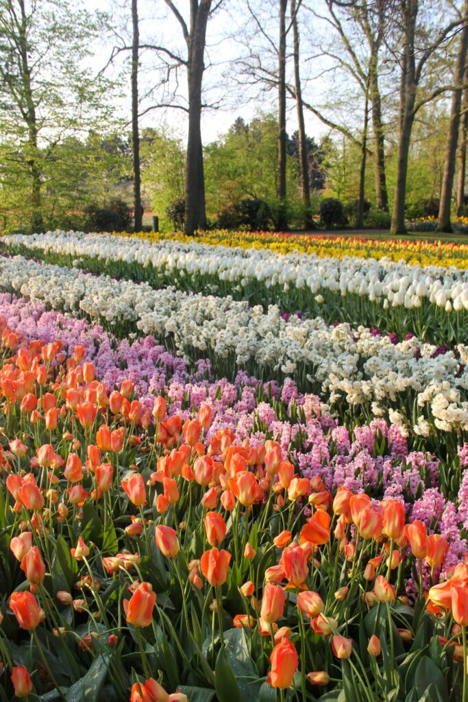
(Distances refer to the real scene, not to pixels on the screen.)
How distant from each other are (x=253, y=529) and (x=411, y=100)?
56.5 ft

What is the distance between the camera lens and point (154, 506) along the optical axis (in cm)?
198

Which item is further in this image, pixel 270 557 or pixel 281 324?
pixel 281 324

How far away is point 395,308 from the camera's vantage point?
190 inches

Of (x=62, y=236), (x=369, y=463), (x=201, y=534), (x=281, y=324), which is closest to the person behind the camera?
(x=201, y=534)

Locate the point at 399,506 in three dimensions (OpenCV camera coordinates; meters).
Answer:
(0.35, 0.33, 1.21)

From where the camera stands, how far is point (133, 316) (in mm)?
4742

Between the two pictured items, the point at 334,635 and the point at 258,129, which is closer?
the point at 334,635

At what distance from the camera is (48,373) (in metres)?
3.55

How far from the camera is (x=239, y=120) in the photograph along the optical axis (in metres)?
66.1

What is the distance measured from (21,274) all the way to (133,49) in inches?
547

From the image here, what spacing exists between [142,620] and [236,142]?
94.1 ft

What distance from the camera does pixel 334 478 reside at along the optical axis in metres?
2.10

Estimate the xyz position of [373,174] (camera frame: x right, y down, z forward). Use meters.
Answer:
(8.03, -10.18, 33.25)

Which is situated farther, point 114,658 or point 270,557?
point 270,557

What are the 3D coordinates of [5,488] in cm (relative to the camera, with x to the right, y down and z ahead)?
(-86, 52, 217)

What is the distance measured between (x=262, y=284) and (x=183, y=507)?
4107mm

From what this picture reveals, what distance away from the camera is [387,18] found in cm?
657

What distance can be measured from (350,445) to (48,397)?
1.26 metres

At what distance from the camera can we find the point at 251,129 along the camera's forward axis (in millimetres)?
30906

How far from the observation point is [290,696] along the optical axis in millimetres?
1146

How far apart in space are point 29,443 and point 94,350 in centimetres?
165

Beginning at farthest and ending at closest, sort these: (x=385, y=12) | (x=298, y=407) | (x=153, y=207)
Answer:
(x=153, y=207), (x=385, y=12), (x=298, y=407)
